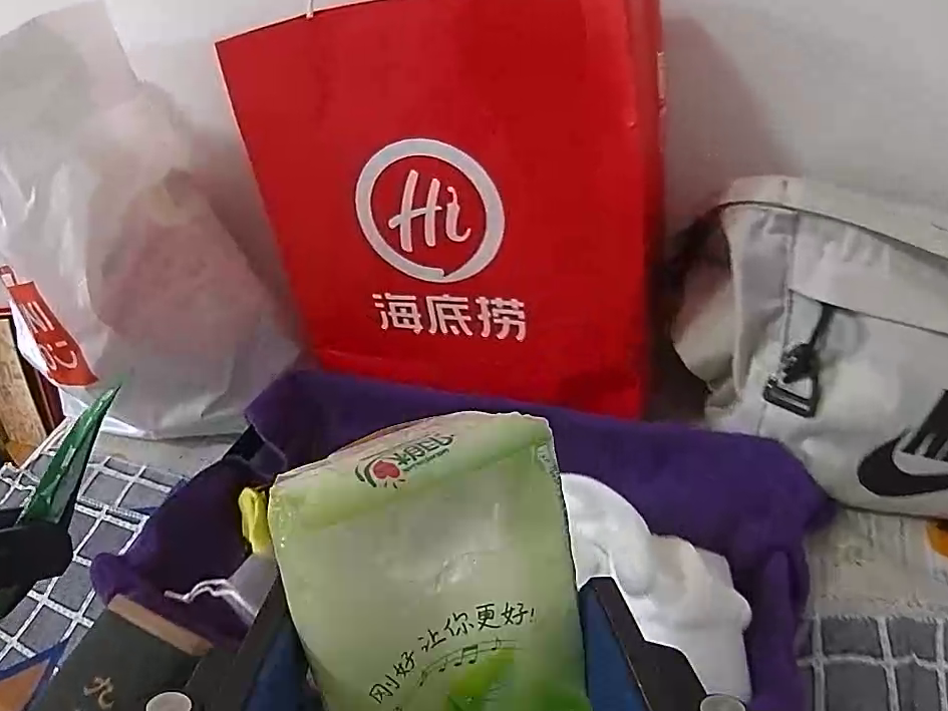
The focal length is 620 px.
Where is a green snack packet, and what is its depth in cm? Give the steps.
Location: (424, 557)
Edges: (309, 659), (575, 589)
Size in the image = sqrt((575 - 309)^2 + (659 - 589)^2) = 275 px
Physical size ≈ 4.7 cm
Depth = focal length * physical size / size in the image = 620 * 4.7 / 275 = 10.6 cm
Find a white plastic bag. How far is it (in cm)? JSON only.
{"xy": [123, 276], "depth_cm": 33.9}
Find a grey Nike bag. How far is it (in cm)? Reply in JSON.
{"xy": [943, 362], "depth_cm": 24.2}
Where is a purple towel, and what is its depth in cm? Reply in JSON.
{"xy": [731, 493], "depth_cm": 31.4}
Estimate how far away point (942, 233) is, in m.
0.228
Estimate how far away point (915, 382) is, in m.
0.253
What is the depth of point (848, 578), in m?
0.283
